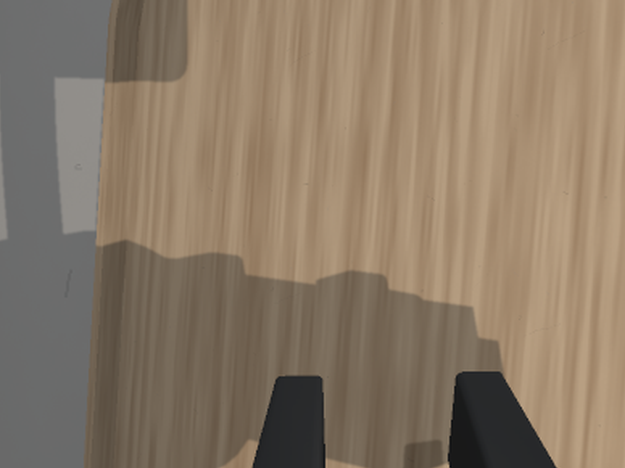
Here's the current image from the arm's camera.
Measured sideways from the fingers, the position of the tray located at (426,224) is 15 mm to the right.
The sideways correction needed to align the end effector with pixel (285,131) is 24 mm to the left.
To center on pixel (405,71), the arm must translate right.
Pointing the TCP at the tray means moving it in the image up.
